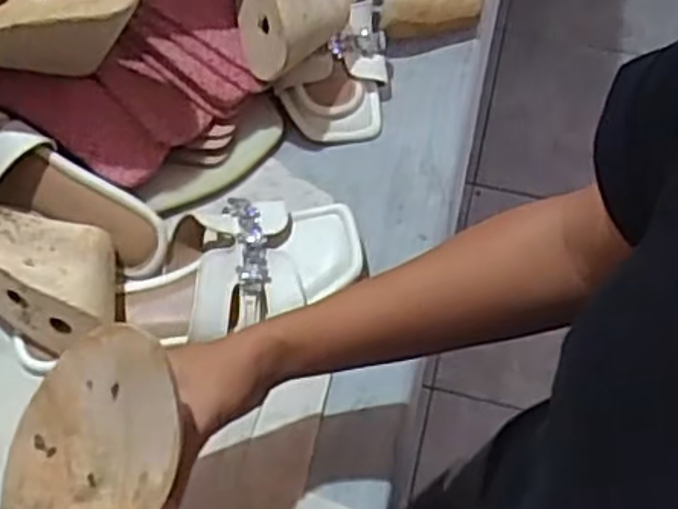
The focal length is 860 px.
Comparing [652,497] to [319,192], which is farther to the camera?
[319,192]

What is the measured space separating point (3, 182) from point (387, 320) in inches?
12.26

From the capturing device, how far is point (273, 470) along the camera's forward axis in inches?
22.38

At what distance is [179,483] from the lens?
0.45 metres

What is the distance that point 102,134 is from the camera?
0.64 m

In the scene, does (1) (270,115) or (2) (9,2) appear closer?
(2) (9,2)

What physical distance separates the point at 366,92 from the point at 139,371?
36.3cm

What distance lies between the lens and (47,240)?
0.59 meters

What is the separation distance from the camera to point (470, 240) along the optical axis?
0.48 metres

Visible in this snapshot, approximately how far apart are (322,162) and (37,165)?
216 millimetres

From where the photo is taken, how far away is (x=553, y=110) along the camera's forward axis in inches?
64.34

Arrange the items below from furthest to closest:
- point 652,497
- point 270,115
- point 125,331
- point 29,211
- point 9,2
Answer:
point 270,115 → point 29,211 → point 9,2 → point 125,331 → point 652,497

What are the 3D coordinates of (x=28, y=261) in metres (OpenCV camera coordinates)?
(-0.203, 0.004, 0.566)

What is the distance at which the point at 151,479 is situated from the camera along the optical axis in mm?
431

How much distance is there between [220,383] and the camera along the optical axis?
477 millimetres

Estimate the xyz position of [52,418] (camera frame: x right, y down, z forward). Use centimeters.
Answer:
(-14.1, 8.0, 43.3)

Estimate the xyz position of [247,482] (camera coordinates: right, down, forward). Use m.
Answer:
(-0.058, 0.145, 0.564)

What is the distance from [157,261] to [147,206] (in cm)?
4.1

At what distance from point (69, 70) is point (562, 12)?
1.30 meters

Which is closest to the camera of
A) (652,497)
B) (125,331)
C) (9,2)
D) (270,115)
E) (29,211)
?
(652,497)

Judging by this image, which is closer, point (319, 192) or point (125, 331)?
point (125, 331)

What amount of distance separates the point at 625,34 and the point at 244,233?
135.3cm

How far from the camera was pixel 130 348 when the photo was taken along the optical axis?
1.384ft
